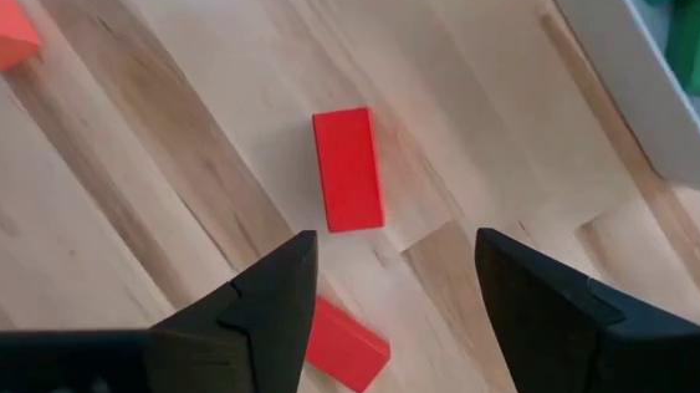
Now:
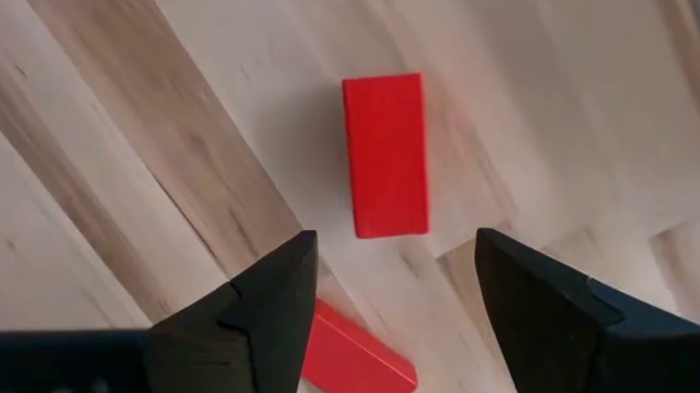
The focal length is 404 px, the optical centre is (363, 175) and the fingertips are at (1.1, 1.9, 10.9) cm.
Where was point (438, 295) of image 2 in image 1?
[405, 283]
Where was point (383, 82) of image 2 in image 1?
[341, 115]
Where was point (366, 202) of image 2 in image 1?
[334, 204]
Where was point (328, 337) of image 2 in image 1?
[321, 323]
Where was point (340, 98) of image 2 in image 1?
[311, 128]
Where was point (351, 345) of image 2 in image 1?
[338, 327]
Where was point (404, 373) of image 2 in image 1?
[380, 349]
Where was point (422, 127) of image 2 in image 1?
[372, 147]
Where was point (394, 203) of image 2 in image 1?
[355, 204]
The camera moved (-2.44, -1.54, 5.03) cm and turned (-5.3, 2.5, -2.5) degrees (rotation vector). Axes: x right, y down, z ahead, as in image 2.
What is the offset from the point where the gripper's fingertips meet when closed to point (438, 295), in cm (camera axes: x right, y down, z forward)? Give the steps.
In image 1: (405, 283)
Lens distortion: small
Without the rotation = (405, 283) rotated by (5.3, -2.5, 2.5) degrees = (383, 245)
Shift in x = 383 - 438 = -55 px
Pixels from centre = 383 - 363 = 20 px
Depth = (focal length × move right - pixels from centre × move ahead) / shift = (404 × (-2.44) - 20 × 5.03) / (-55) = (-985.76 - 100.6) / (-55) = -1086.36 / (-55) = 19.8 cm
Right of the camera = (x - centre x) × depth / focal length = (438 - 363) × 19.8 / 404 = 3.7 cm
Down from the camera = (y - centre y) × depth / focal length = (295 - 175) × 19.8 / 404 = 5.9 cm
Offset = (right, down, depth) - fingertips = (3.7, 5.9, 19.8) - (1.1, 1.9, 10.9) = (2.6, 4.0, 8.9) cm
Between the fingers? no
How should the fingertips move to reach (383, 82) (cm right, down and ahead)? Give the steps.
In image 1: (341, 115)
Lens distortion: small
Without the rotation = (341, 115) rotated by (5.3, -2.5, 2.5) degrees = (326, 75)
Shift in x = 326 - 383 = -57 px
Pixels from centre = 326 - 363 = -37 px
Depth = (focal length × move right - pixels from centre × move ahead) / shift = (404 × (-2.44) - (-37) × 5.03) / (-57) = (-985.76 - (-186.11)) / (-57) = -799.65 / (-57) = 14.0 cm
Right of the camera = (x - centre x) × depth / focal length = (383 - 363) × 14.0 / 404 = 0.7 cm
Down from the camera = (y - centre y) × depth / focal length = (82 - 175) × 14.0 / 404 = -3.2 cm
Offset = (right, down, depth) - fingertips = (0.7, -3.2, 14.0) - (1.1, 1.9, 10.9) = (-0.4, -5.1, 3.1) cm
Between the fingers? no
